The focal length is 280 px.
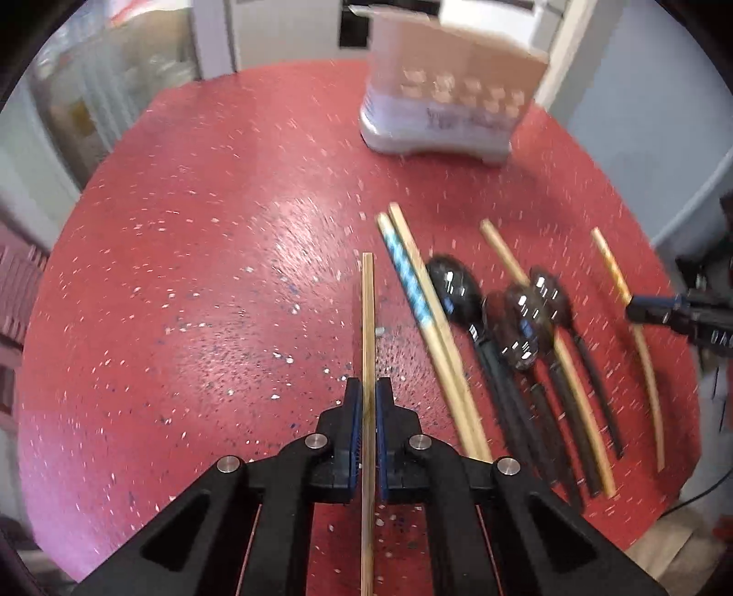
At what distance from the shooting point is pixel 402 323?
16.4 cm

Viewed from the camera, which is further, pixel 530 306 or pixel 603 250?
pixel 603 250

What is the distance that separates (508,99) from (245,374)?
296mm

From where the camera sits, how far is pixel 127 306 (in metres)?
0.15

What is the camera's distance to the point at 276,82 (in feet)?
1.00

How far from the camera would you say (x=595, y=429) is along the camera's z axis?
135 mm

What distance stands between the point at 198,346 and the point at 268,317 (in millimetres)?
48

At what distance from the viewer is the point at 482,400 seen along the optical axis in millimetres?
149

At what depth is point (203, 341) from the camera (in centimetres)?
14.8

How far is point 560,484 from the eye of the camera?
12.3cm

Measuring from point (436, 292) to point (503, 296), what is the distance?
46mm

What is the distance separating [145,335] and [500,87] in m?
0.33

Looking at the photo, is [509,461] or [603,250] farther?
[603,250]

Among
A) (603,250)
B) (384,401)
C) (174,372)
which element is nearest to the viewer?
(384,401)

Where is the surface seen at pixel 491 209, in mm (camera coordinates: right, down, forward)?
(103, -88, 214)

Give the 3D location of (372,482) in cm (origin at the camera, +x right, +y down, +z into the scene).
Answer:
(0.1, 8.3, 12.2)

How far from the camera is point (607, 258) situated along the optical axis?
194 mm

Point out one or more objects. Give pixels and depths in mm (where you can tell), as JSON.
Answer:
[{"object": "red speckled table", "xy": [206, 229], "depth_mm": 181}, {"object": "plain bamboo chopstick", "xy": [368, 317], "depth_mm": 157}, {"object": "pink crate", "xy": [19, 284]}]
